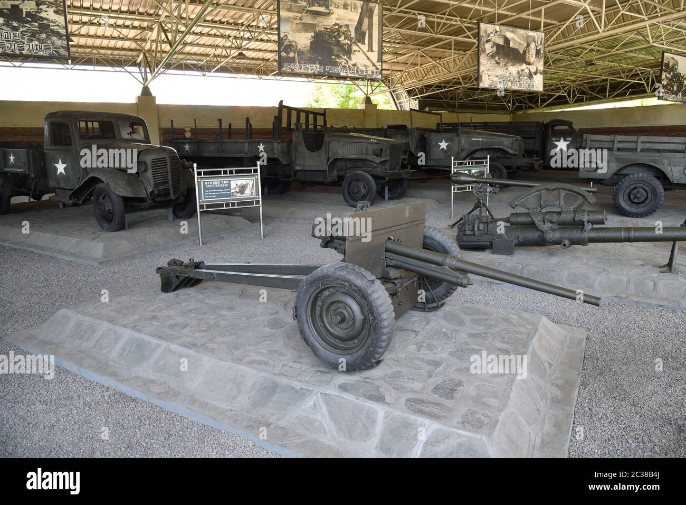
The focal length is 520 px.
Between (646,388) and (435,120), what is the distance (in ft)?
75.6

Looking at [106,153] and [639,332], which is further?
[106,153]

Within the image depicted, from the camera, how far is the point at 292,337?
407 centimetres

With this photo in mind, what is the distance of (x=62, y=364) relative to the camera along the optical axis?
407cm

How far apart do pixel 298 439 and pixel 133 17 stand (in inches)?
665

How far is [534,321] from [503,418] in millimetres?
1638

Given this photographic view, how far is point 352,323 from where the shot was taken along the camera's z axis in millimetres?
3432

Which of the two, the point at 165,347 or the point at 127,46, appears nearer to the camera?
the point at 165,347

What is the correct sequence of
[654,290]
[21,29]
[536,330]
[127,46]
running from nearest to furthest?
[536,330]
[654,290]
[21,29]
[127,46]

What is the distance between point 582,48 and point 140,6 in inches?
672

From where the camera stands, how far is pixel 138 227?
9.02 m

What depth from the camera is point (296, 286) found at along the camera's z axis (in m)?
4.12

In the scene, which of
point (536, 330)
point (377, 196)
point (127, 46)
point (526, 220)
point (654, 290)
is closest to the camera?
point (536, 330)

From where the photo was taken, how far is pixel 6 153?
9.87 m

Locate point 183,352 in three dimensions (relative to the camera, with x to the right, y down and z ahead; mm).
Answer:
(-1178, 737, 3814)

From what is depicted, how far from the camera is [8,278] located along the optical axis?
6.70m

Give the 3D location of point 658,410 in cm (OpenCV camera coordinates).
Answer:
(213, 106, 348)

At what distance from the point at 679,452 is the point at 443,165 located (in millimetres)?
11461

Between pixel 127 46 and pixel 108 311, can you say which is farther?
pixel 127 46

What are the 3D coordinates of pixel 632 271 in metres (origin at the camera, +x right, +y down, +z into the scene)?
(3.43, 0.23, 6.09)

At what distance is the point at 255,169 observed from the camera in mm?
10359

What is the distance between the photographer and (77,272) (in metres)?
7.01
